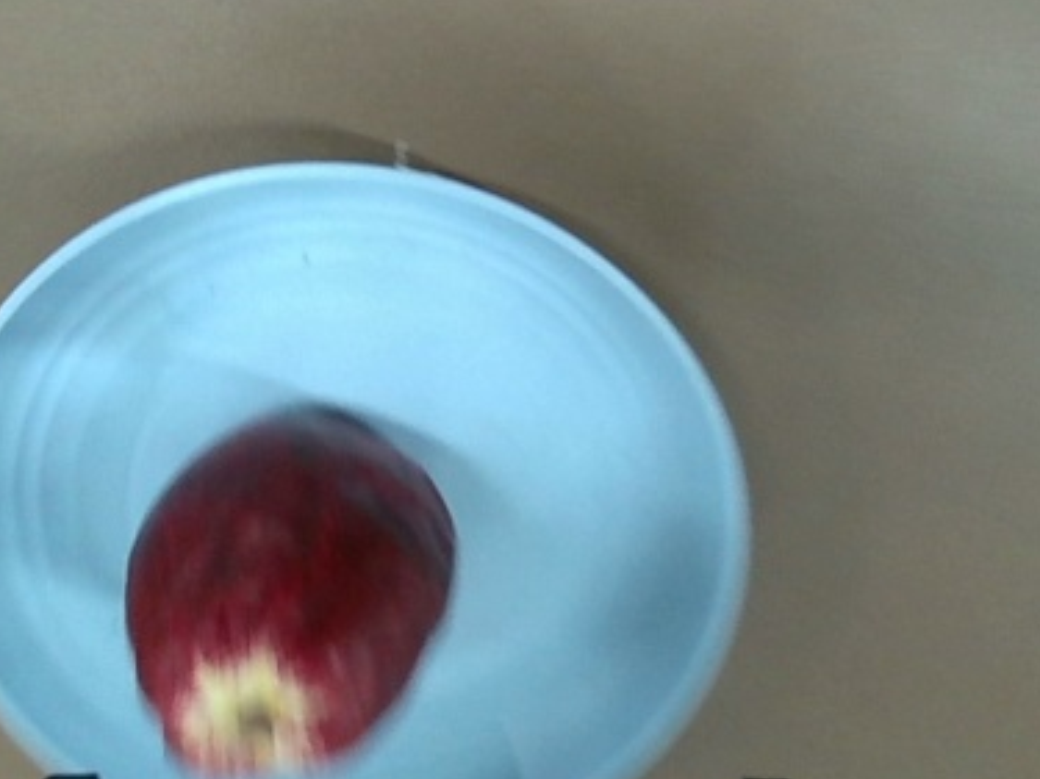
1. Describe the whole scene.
A round, pale blue plate rests on a plain brown surface, with its left and bottom edges running out of view. A dark red apple with a yellowish patch at one end lies on it, near the bottom of the picture. The image is a little blurry, and the surface to the right is empty.
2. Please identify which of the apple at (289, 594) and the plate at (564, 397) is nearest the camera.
The apple.
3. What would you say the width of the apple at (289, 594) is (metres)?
0.070 m.
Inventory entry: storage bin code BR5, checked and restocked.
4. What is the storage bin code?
The storage bin code is BR5.
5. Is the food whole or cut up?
It looks whole.
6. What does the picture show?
A dark red apple sits on a light blue plate on a brown surface.
